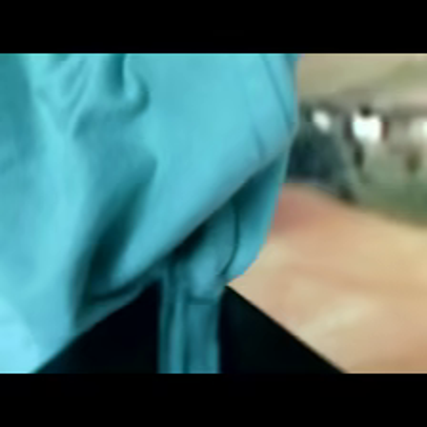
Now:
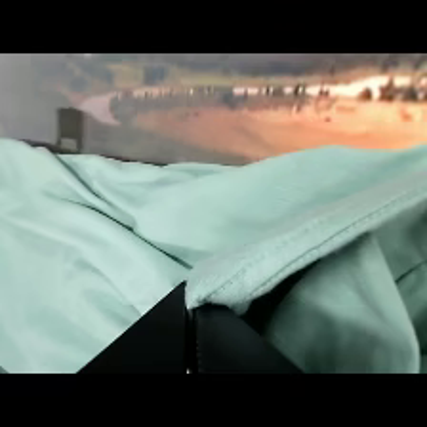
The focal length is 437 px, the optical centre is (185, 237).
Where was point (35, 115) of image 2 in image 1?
out of view
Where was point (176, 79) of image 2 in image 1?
out of view
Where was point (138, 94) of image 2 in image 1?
out of view
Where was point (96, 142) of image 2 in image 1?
out of view
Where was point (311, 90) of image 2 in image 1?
out of view
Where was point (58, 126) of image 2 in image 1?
out of view
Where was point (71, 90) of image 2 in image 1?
out of view
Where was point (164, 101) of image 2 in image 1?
out of view
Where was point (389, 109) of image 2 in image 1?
out of view
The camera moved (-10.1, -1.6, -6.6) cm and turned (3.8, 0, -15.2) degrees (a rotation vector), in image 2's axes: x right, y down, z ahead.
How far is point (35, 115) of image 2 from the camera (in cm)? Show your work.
Same point in image 1: out of view, so can't triangulate
Depth: about 53.4 cm
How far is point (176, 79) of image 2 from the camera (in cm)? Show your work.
Same point in image 1: out of view, so can't triangulate
Depth: about 36.0 cm
